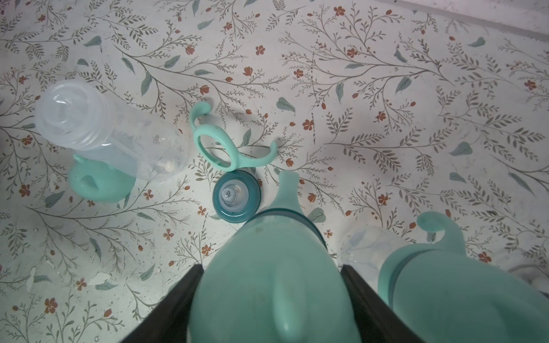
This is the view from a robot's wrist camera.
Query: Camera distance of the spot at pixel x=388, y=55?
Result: It's roughly 0.303 m from the lens.
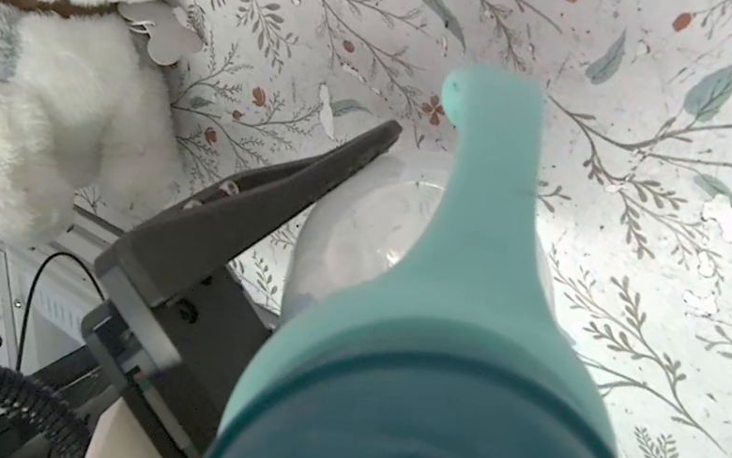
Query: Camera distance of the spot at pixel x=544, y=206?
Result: It's roughly 0.312 m from the lens.
